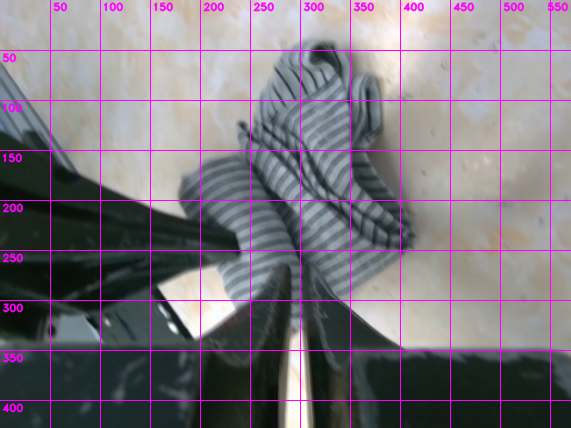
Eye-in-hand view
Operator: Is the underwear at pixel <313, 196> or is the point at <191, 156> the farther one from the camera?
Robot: The point at <191, 156> is further away.
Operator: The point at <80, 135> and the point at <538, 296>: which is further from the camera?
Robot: The point at <80, 135> is the farther one.
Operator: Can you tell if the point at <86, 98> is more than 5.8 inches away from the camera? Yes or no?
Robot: Yes.
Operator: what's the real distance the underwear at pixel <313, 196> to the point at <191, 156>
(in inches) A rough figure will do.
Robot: 5 inches
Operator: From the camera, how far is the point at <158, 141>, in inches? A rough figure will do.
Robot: The point at <158, 141> sits about 11 inches away.
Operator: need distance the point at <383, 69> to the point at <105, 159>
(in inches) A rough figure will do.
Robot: approx 11 inches
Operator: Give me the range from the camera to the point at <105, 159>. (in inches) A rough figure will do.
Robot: Close to 14 inches.
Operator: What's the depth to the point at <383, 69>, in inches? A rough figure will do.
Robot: Roughly 7 inches from the viewpoint.
